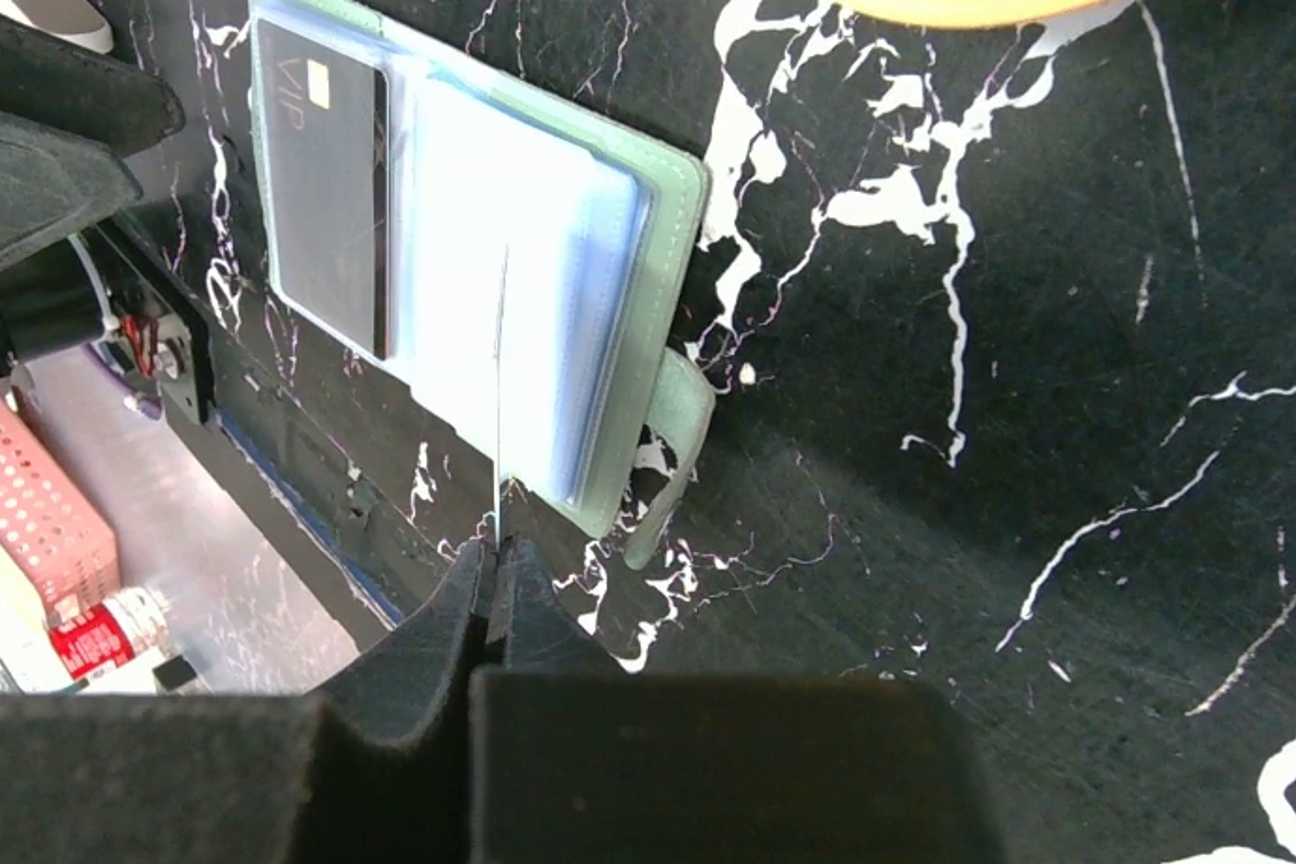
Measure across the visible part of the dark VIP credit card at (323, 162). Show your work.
Physical span ≈ 8.3 cm
Opposite edges: (321, 46), (326, 324)
Span in the image = √((326 − 321)² + (324 − 46)²) = 278 px
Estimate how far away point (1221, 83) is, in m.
0.100
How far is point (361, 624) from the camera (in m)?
0.383
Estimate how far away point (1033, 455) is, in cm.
13.5
